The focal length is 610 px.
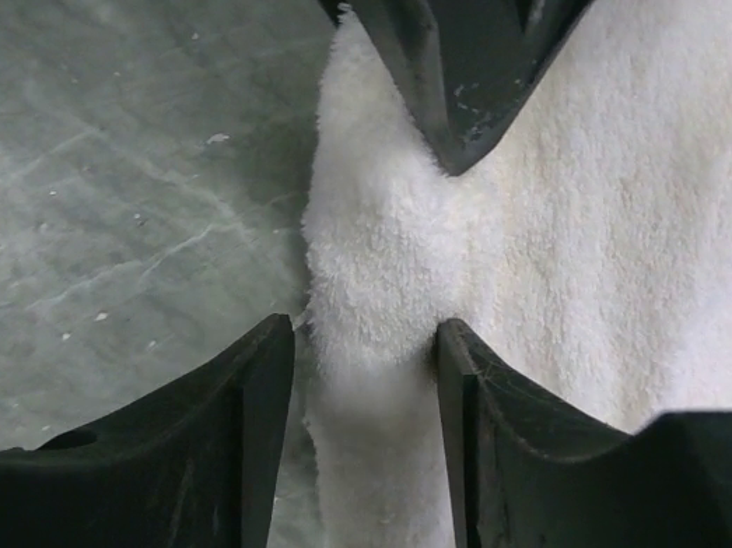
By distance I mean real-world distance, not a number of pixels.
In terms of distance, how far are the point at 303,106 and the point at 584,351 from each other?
3.96 inches

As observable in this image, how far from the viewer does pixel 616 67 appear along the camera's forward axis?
0.145m

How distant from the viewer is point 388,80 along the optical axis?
0.134 meters

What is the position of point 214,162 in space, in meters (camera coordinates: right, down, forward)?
(-0.035, -0.026, 0.143)

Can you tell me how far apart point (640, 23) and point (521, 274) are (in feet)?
0.227

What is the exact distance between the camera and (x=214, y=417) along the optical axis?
0.285 ft

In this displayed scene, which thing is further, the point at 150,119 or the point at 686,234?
the point at 686,234

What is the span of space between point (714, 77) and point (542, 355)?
0.084 meters

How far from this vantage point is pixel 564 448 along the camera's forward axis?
0.070m

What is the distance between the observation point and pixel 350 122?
5.39 inches

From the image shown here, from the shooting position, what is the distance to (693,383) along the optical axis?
0.175 meters

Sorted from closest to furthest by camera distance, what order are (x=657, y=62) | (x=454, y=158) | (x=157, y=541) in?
(x=157, y=541), (x=454, y=158), (x=657, y=62)

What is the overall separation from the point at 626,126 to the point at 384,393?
9.1cm

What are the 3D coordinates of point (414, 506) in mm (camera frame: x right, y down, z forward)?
(13, 63, 166)

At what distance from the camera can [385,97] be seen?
13.4 cm

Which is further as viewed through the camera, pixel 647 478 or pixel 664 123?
pixel 664 123

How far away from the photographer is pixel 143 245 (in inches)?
5.71

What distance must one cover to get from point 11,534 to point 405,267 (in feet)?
0.352

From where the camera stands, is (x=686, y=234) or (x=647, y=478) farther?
(x=686, y=234)

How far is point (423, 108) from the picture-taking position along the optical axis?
0.330 ft

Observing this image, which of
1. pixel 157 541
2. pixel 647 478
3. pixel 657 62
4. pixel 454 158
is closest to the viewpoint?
pixel 647 478

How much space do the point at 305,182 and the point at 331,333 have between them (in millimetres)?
38

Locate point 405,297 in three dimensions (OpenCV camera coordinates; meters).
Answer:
(0.010, 0.005, 0.147)
